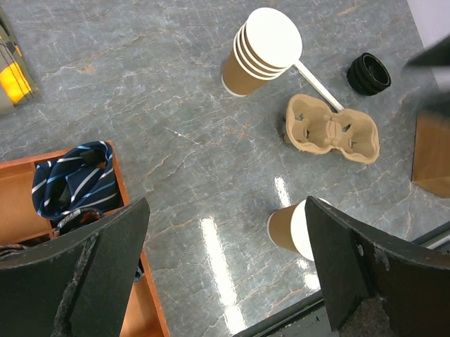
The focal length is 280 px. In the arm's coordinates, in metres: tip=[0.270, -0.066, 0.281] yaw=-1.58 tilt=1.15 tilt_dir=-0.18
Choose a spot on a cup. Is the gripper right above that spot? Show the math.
Cup: pixel (286, 224)
Going straight down, the gripper lands at: (161, 224)
Offset right in the image ~ 0.164 m
Offset up in the image ~ 0.001 m
Image right, in the arm's axes = (cos(yaw), sin(yaw)) = (cos(-1.58), sin(-1.58)) = (-0.009, -1.000)
Image up, in the arm's axes = (-sin(yaw), cos(yaw)) = (1.000, -0.009)
Move = offset right * image right + offset up * image up = 0.164 * (-0.009, -1.000) + 0.001 * (1.000, -0.009) = (0.000, -0.164) m
Target = tip + move = (0.270, -0.066) + (0.000, -0.164) = (0.270, -0.230) m
Length of the move = sqrt(0.000**2 + (-0.164)**2) = 0.164 m
Lined up (within 0.02 m)? 0.164 >= 0.02, so no
